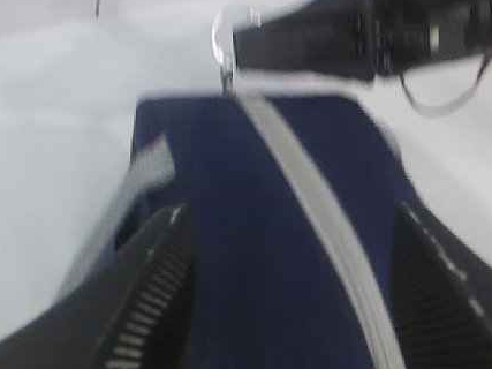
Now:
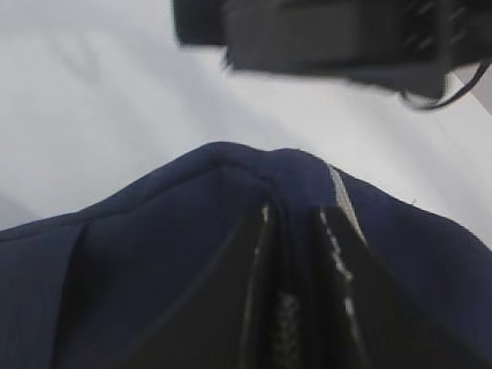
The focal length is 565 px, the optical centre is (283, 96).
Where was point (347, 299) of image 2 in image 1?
on the gripper
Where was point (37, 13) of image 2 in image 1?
[199, 37]
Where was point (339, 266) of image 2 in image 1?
on the gripper
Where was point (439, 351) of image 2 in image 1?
on the gripper
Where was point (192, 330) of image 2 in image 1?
on the gripper
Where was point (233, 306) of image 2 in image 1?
on the gripper
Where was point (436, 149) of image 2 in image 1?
out of view
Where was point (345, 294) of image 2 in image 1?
on the gripper
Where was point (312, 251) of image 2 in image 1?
on the gripper
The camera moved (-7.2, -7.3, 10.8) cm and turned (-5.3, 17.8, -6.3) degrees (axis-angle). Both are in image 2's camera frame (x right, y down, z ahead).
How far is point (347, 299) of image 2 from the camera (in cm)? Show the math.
In image 1: it moves with the camera, so can't triangulate
Estimated depth ≈ 8.1 cm
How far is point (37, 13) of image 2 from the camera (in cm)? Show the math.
In image 1: (199, 37)
Lens distortion: small
Without the rotation = (199, 37) rotated by (5.3, -17.8, 6.3) degrees = (13, -46)
Parallax in y = -46 - 13 = -59 px
Pixels from centre = -46 - 96 = -142 px
Depth = (focal length * move down - pixels from centre * move ahead) / parallax = (565 * (-7.3) - (-142) * 10.8) / (-59) = (-4124.5 - (-1533.6)) / (-59) = -2590.9 / (-59) = 43.9 cm
